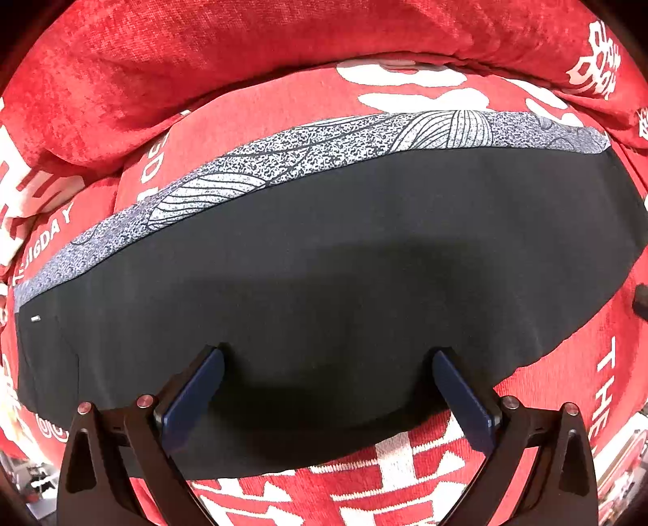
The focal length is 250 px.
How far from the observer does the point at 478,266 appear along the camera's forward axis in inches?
4.44

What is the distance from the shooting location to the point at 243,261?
127mm

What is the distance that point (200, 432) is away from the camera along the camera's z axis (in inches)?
4.32

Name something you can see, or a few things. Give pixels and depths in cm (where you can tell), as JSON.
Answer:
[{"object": "grey-and-white patterned strip", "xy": [324, 141], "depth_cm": 12.6}, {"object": "red cushion", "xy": [202, 60]}, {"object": "red cover", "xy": [405, 465], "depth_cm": 10.7}, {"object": "pants", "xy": [324, 251], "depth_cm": 12.4}]

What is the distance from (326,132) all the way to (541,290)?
0.154 meters

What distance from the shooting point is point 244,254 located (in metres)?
0.128

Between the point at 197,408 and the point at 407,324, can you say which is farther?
the point at 407,324

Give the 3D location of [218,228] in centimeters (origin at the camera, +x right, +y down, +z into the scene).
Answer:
(-6.2, -2.7, 13.2)

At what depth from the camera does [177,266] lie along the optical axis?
0.430 ft

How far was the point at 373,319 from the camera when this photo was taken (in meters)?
0.114

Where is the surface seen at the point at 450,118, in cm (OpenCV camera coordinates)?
(7.8, -10.0, 12.1)

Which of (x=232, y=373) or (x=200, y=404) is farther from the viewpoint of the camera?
(x=232, y=373)

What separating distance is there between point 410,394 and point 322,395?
0.042m

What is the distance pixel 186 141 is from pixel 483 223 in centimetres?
23.5

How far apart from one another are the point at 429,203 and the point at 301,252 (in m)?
0.073

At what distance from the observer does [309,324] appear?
11.7 centimetres

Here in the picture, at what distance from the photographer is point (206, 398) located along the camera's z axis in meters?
0.088
